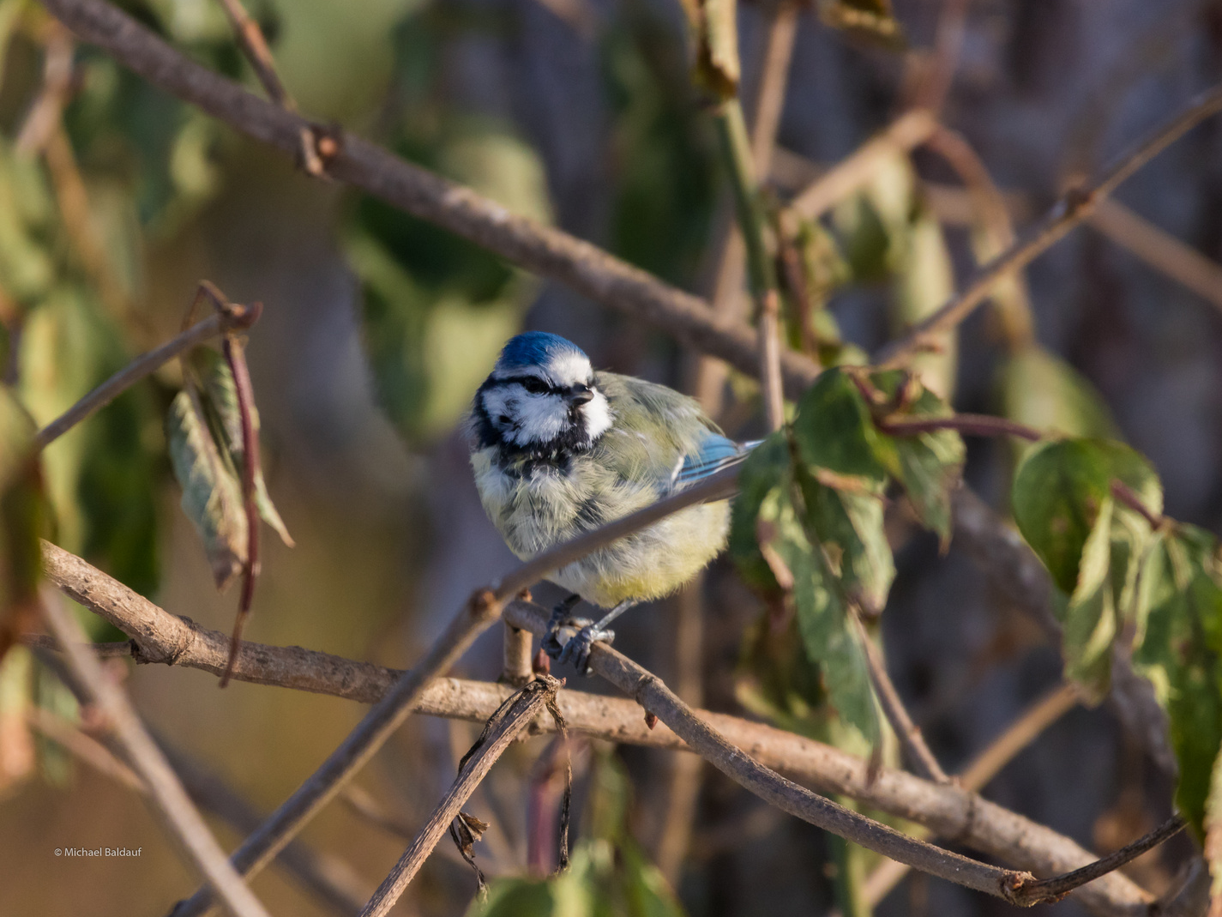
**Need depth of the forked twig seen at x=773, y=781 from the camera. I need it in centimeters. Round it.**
49 cm.

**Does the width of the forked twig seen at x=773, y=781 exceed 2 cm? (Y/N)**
N.

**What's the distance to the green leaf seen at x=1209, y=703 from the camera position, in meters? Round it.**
0.46 m.

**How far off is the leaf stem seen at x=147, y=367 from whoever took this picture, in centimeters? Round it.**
49 cm.

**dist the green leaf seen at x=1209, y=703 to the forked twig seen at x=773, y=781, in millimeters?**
124 mm.

